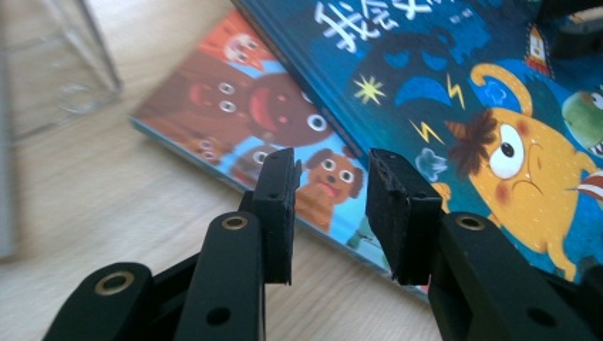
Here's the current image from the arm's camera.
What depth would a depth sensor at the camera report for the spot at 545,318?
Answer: 49 mm
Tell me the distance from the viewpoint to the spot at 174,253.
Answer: 134 mm
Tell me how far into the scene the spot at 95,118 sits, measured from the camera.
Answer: 146 mm
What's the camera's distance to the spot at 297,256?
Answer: 147 mm
